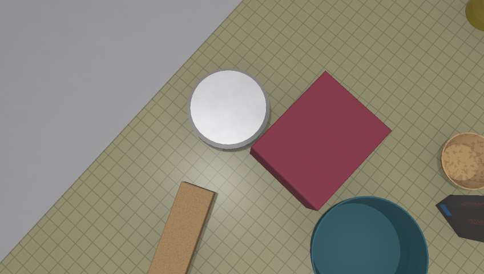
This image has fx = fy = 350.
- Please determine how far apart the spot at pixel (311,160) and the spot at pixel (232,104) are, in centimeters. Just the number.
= 9.8
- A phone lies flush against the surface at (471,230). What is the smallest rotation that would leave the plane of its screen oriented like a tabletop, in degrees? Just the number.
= 90
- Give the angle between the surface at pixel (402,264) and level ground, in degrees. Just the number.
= 77
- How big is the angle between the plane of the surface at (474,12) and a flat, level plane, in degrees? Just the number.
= 87
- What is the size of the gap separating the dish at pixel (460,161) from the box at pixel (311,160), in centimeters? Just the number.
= 6.9
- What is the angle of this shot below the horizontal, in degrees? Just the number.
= 81
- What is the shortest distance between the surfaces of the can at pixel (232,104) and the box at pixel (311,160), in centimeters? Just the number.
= 0.4
